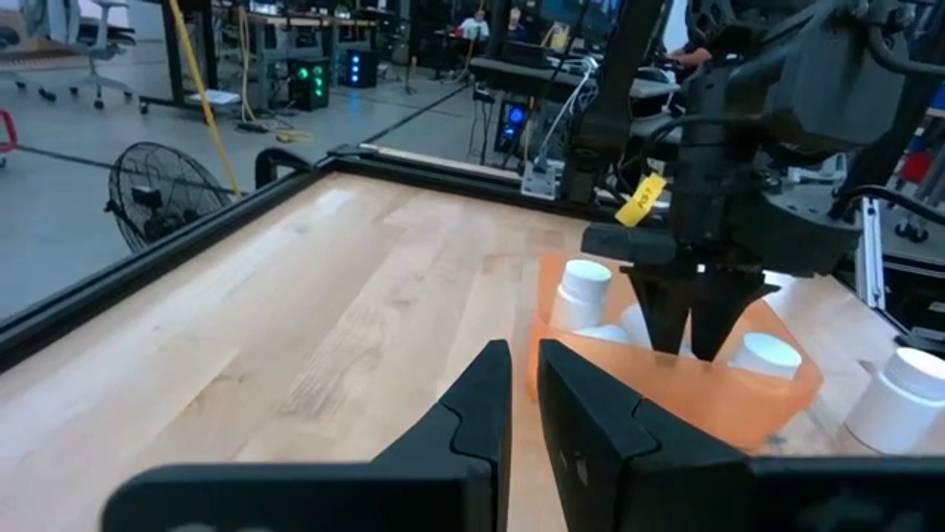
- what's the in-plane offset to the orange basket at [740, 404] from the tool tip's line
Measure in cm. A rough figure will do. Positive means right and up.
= 16, -13
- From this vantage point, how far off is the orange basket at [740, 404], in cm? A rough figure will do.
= 30
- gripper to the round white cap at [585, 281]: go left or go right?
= right
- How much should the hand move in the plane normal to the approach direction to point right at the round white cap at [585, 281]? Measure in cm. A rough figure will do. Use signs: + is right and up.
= 7, -7
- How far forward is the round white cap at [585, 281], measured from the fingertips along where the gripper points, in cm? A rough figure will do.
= 23
